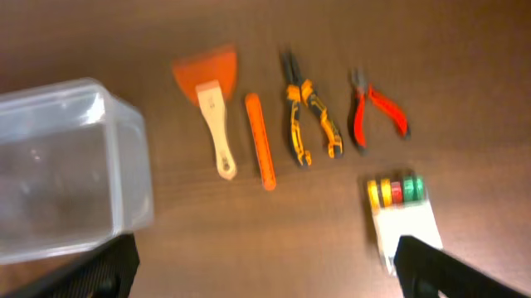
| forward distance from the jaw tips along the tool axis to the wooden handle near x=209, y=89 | 30.0 cm |
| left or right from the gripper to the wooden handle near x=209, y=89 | left |
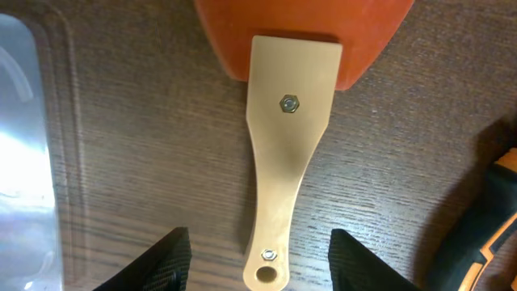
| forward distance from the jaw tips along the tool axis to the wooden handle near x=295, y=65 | 3.3 cm |
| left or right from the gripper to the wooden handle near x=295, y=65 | right |
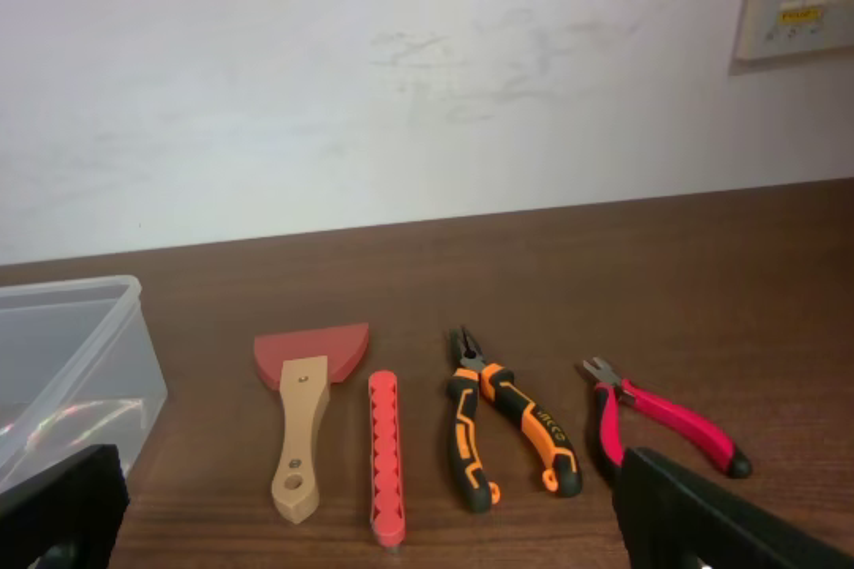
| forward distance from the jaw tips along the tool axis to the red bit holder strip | 14.1 cm |
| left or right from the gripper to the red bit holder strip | right |
